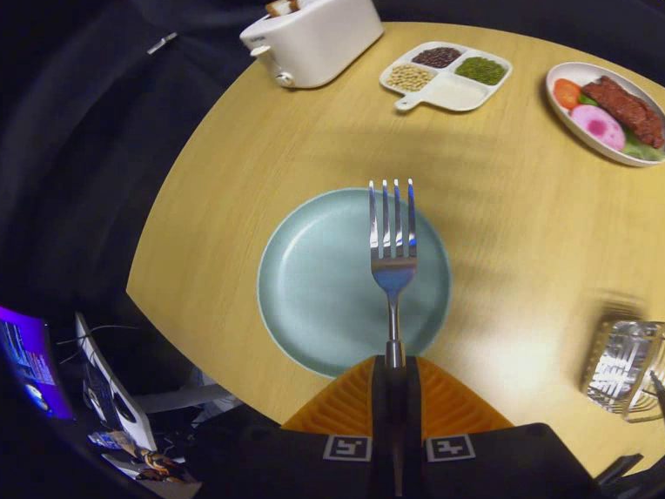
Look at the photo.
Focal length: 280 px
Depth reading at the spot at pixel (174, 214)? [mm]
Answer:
474
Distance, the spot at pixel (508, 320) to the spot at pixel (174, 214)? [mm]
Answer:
547
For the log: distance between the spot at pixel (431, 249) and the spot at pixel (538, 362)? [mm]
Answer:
169
